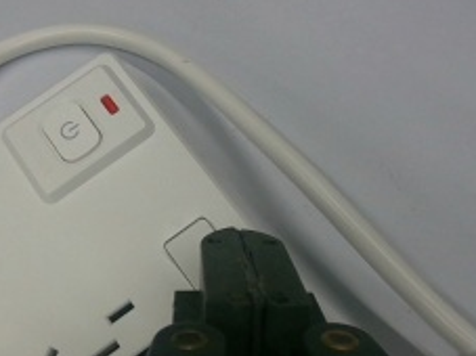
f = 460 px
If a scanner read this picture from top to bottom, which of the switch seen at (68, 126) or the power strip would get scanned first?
The switch
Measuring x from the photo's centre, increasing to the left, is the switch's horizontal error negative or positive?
Positive
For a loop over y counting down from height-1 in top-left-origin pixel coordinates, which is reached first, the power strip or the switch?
The power strip
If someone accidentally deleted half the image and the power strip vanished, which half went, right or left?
Left
